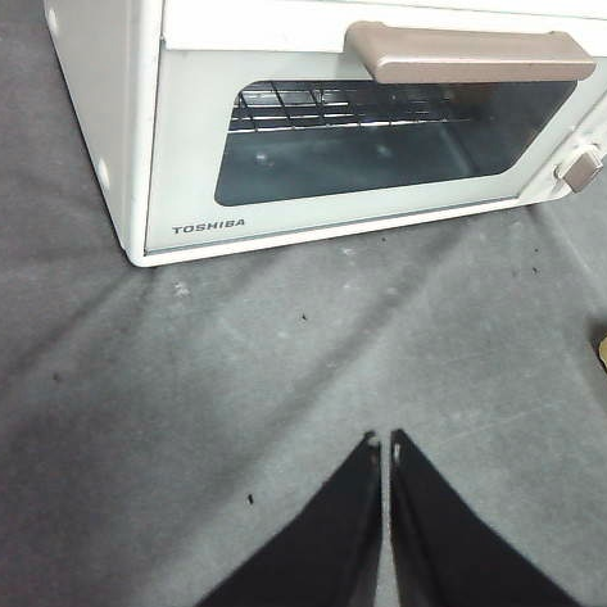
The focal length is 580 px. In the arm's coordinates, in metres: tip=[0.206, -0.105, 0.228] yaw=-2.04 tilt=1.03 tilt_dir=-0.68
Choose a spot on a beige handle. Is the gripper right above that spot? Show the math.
Beige handle: pixel (474, 54)
Where the gripper would land: (249, 600)
Error right in the image ≈ 0.044 m
Error up in the image ≈ 0.189 m
Image right, in the arm's axes = (cos(yaw), sin(yaw)) = (cos(-2.04), sin(-2.04)) = (-0.452, -0.892)
Image up, in the arm's axes = (-sin(yaw), cos(yaw)) = (0.892, -0.452)
Move = error right × image right + error up × image up = 0.044 × (-0.452, -0.892) + 0.189 × (0.892, -0.452) = (0.149, -0.125) m
New position = tip + move = (0.206, -0.105) + (0.149, -0.125) = (0.355, -0.230) m
Distance to move = √(0.149² + (-0.125)²) = 0.194 m
Lined up (within 0.02 m)? 0.194 ≥ 0.02, so no
